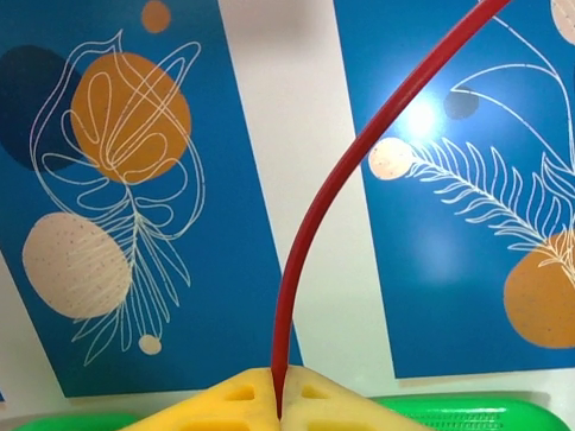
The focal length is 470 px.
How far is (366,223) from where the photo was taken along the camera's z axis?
1.883 feet

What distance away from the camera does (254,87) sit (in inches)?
21.33

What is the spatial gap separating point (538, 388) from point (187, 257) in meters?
0.497

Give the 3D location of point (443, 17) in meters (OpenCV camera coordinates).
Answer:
(0.161, -0.204, 0.488)

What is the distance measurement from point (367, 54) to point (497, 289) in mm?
321

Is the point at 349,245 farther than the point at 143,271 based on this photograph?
No

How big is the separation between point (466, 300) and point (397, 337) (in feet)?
0.331

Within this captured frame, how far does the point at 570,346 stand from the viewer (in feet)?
1.917

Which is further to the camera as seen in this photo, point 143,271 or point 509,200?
point 143,271

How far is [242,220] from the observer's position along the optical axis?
599 millimetres

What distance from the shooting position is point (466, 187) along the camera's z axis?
541mm

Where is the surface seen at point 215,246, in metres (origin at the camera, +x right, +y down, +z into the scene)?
(-0.096, 0.041, 0.618)

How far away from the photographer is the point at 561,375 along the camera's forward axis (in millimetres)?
600

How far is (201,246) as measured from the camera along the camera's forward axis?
622 mm

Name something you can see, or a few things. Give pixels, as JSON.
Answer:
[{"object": "red cable", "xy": [371, 133]}]

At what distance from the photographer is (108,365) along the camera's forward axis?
71.8cm

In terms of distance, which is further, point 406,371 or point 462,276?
point 406,371

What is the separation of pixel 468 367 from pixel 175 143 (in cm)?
48.0
